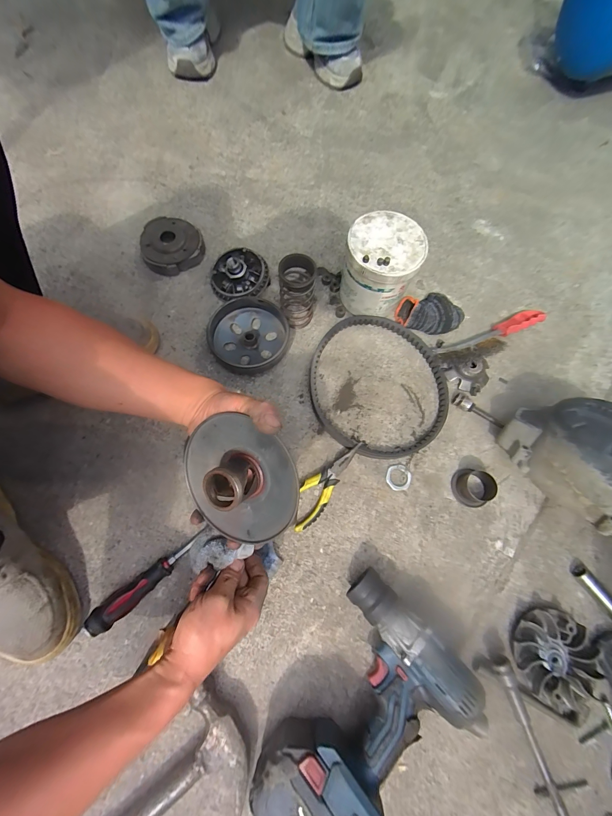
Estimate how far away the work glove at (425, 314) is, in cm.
56.8
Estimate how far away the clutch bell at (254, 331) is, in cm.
55.1
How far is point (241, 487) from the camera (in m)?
0.30
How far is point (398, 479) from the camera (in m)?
0.49
